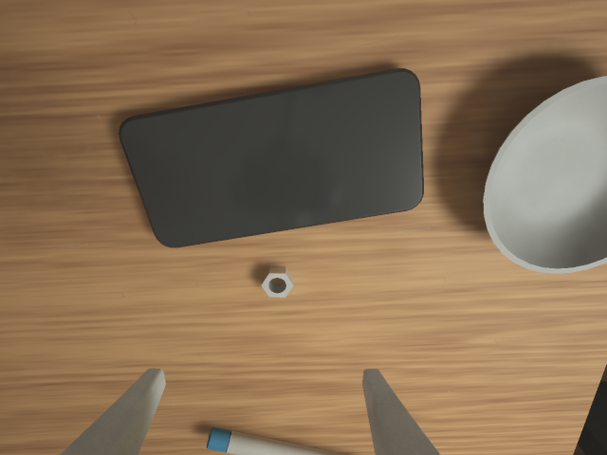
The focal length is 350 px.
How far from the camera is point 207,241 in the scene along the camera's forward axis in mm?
192

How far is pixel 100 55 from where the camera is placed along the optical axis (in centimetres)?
16.4

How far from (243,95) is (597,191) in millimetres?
193

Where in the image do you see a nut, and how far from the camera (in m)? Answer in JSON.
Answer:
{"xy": [274, 288], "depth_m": 0.209}

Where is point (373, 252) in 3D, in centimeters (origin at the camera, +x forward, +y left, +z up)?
(20.5, -4.1, -1.5)

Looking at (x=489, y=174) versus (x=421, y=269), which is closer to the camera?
(x=489, y=174)

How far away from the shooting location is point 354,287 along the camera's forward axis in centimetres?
21.4

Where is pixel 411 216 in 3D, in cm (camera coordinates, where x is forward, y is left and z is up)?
(19.7, -6.0, 0.6)

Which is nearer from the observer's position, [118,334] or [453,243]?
[453,243]

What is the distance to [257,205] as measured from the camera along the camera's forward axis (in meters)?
0.184

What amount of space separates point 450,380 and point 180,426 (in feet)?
0.643

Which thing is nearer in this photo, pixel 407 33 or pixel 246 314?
pixel 407 33

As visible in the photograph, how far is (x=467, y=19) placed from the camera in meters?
0.161

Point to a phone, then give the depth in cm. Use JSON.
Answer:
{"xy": [279, 158], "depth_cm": 17.5}

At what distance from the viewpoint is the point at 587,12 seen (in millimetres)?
160

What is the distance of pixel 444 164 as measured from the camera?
18.6cm

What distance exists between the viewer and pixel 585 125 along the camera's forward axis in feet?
0.575

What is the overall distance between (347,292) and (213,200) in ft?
0.318

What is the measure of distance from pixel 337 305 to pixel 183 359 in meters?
0.109

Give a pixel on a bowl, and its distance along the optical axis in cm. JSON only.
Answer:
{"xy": [553, 184], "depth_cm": 18.7}
